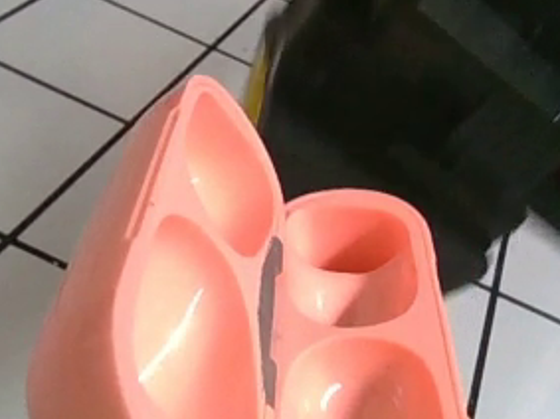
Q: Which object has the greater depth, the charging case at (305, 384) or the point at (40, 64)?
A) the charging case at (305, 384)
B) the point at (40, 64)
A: B
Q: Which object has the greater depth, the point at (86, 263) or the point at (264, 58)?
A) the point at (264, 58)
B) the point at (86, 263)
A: A
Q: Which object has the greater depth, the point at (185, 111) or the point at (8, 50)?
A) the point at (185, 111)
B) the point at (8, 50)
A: B
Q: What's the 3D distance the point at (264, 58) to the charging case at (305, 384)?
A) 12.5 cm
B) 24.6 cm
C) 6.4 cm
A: A
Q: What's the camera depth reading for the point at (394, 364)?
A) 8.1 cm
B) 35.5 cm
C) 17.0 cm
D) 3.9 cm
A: A
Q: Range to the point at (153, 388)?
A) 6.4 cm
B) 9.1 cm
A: A
